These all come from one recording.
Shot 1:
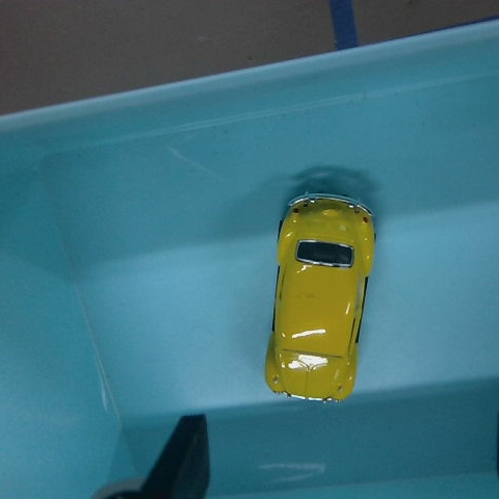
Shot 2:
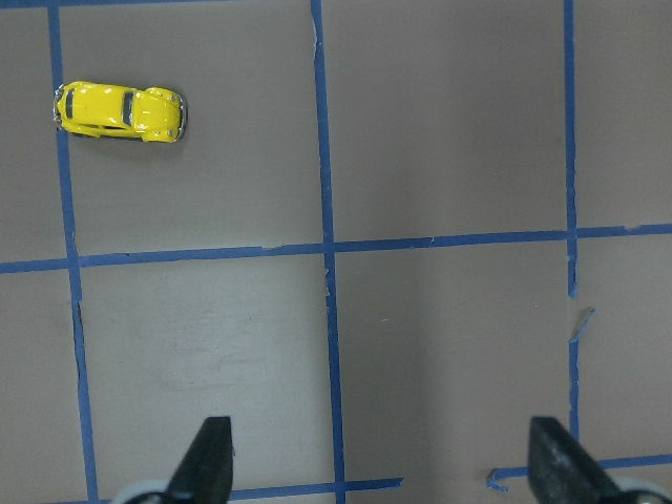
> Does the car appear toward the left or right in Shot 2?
left
